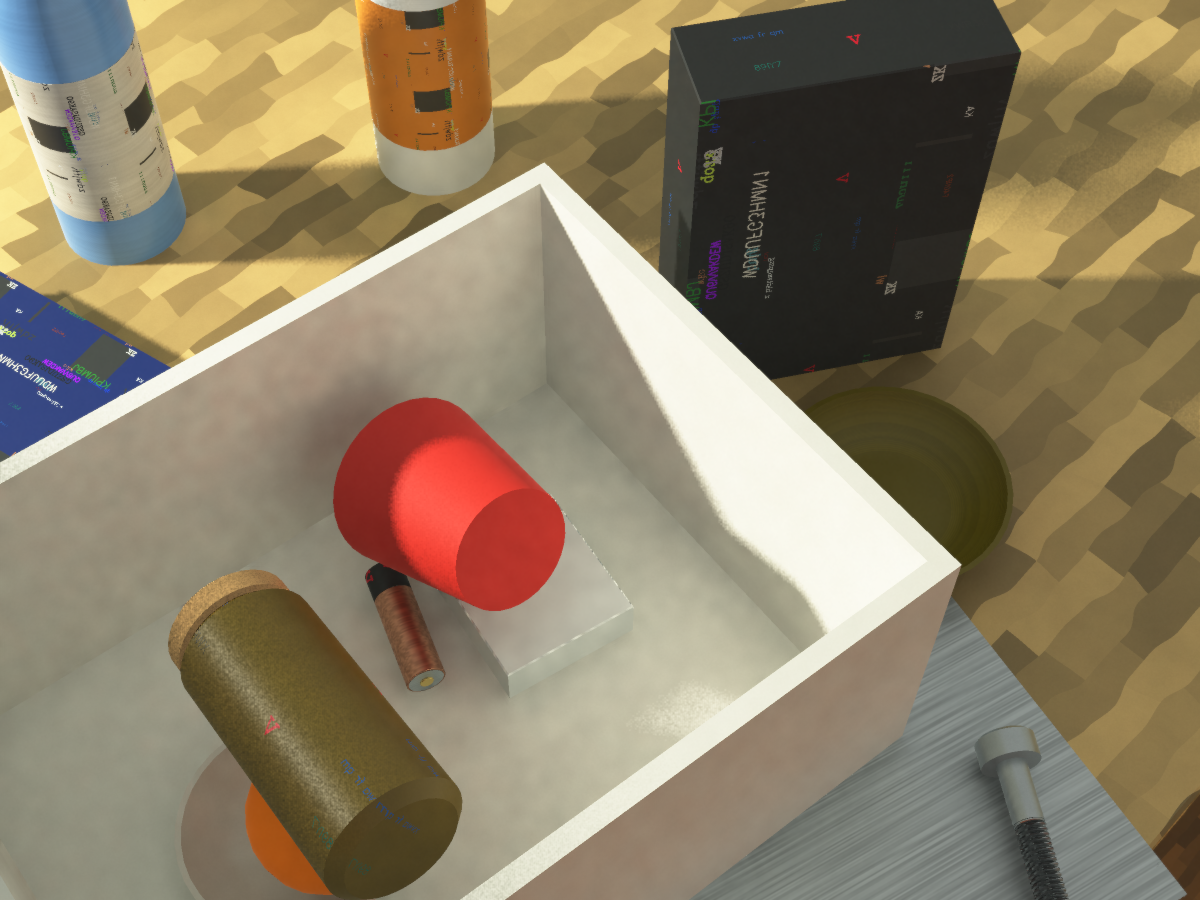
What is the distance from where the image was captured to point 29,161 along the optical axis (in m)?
1.104

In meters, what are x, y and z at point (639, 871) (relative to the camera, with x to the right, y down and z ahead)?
(0.017, 0.182, 0.741)

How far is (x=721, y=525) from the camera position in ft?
2.951

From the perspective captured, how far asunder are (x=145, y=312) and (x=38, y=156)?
10.9cm

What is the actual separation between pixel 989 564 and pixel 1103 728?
10.8 centimetres

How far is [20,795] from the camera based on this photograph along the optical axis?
0.852 m

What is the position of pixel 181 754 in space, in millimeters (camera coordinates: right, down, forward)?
(-211, 154, 865)

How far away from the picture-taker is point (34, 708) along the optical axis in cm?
87.9

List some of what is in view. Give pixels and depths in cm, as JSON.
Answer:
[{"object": "cup", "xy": [447, 506], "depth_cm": 80.7}, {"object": "bolt", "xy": [1023, 803], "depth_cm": 83.2}]

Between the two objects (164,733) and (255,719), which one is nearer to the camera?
(255,719)

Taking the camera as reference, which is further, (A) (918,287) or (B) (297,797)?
(A) (918,287)

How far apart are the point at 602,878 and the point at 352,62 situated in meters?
0.648

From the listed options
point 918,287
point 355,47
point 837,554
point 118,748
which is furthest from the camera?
point 355,47

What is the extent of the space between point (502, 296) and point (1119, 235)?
0.414m

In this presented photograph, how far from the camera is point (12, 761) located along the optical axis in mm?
863

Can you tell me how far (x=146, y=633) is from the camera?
2.968ft

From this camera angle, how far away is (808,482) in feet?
2.596

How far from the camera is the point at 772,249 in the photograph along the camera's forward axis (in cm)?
90.8
